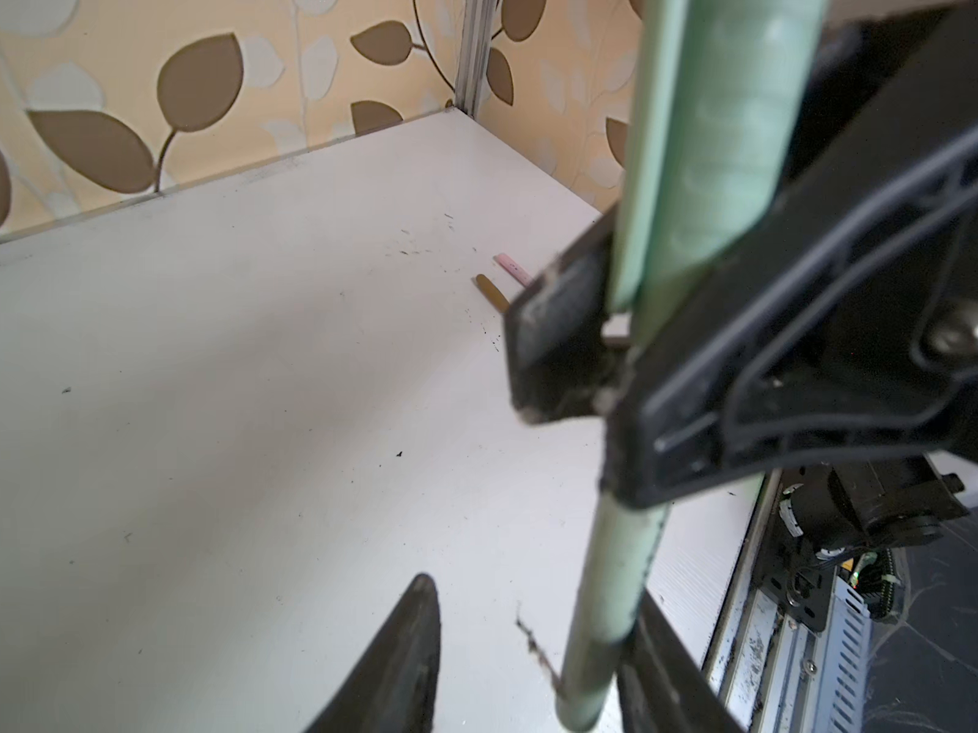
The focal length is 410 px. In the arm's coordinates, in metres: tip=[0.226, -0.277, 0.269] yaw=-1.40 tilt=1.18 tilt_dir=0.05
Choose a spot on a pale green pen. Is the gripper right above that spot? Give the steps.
Pale green pen: pixel (726, 54)
Where the gripper would land: (528, 596)
Gap right in the image ≈ -0.004 m
Gap up in the image ≈ 0.027 m
Image right, in the arm's axes = (cos(yaw), sin(yaw)) = (cos(-1.40), sin(-1.40)) = (0.170, -0.985)
Image up, in the arm's axes = (-sin(yaw), cos(yaw)) = (0.985, 0.170)
Move = gap right × image right + gap up × image up = -0.004 × (0.170, -0.985) + 0.027 × (0.985, 0.170) = (0.026, 0.009) m
Goal = tip + move = (0.226, -0.277) + (0.026, 0.009) = (0.252, -0.268) m
Distance to move = √(0.026² + 0.009²) = 0.028 m
Lined up (within 0.02 m)? 0.028 ≥ 0.02, so no
